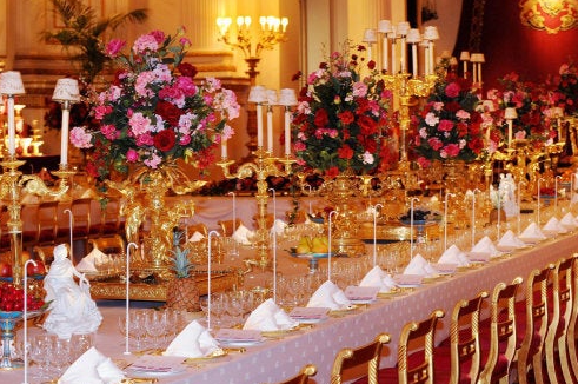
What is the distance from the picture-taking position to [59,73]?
1865 cm

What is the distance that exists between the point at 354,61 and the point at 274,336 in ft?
12.0

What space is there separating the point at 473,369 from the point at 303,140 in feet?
7.91

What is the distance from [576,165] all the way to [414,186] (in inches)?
233

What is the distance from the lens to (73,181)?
1517 centimetres

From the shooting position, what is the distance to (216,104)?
6.21 metres

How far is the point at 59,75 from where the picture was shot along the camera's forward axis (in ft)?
60.9

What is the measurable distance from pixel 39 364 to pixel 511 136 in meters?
7.80

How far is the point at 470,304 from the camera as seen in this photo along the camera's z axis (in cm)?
571

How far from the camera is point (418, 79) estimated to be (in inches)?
391

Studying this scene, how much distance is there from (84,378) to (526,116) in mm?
9031

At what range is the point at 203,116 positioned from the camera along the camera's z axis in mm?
6084

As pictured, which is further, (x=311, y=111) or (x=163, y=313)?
(x=311, y=111)

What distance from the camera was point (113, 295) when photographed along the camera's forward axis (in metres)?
6.15

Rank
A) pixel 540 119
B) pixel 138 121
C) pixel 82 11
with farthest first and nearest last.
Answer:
pixel 82 11 → pixel 540 119 → pixel 138 121

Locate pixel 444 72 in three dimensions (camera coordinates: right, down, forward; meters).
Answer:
(1.17, -0.90, 10.04)

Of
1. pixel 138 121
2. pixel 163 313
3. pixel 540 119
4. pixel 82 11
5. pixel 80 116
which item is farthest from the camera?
pixel 82 11

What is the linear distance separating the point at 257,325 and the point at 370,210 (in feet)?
14.3

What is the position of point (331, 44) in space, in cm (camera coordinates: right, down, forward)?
(73, -254, 2289)

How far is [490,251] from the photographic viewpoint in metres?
8.30

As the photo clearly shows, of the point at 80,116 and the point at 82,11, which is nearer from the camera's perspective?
the point at 80,116

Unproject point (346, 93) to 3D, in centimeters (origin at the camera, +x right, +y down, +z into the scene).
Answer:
(34, -59, 797)

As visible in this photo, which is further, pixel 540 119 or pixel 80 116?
pixel 80 116
